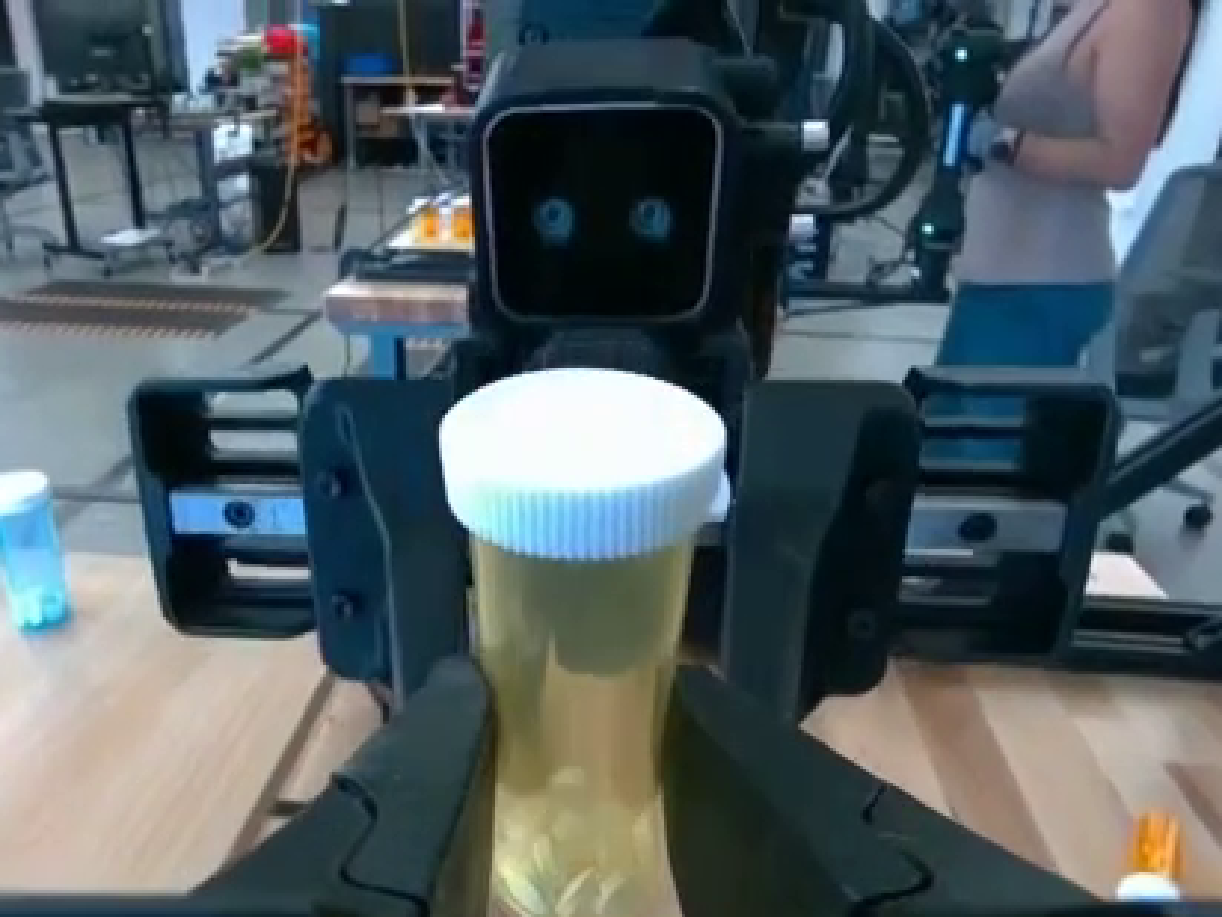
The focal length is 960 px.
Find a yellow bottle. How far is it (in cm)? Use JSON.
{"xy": [579, 449], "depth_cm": 8.5}
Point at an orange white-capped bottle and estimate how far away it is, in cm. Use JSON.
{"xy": [1167, 862], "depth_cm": 45.4}
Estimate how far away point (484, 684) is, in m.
0.097
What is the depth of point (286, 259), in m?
5.408
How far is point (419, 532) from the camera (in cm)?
16.6
